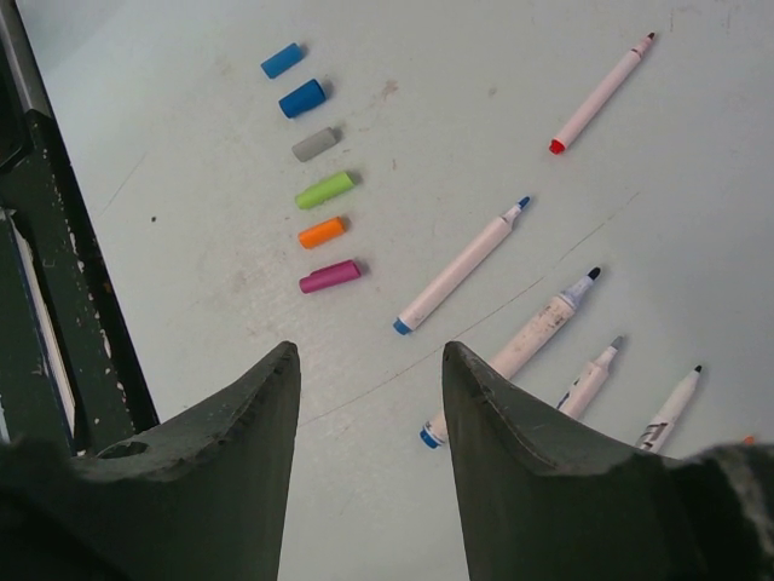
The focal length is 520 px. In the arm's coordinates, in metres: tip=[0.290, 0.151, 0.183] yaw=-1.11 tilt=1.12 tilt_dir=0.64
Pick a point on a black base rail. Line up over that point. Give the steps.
Black base rail: pixel (36, 241)
Where the gripper would land: (471, 376)
Gap right in the image ≈ -0.373 m
Gap up in the image ≈ 0.123 m
Image right, in the arm's axes = (cos(yaw), sin(yaw)) = (cos(-1.11), sin(-1.11)) = (0.445, -0.896)
Image up, in the arm's axes = (-sin(yaw), cos(yaw)) = (0.896, 0.445)
Move = gap right × image right + gap up × image up = -0.373 × (0.445, -0.896) + 0.123 × (0.896, 0.445) = (-0.056, 0.389) m
New position = tip + move = (0.290, 0.151) + (-0.056, 0.389) = (0.234, 0.540) m
Distance to move = √((-0.056)² + 0.389²) = 0.393 m
Lined up before the move (within 0.02 m)? 0.393 ≥ 0.02, so no
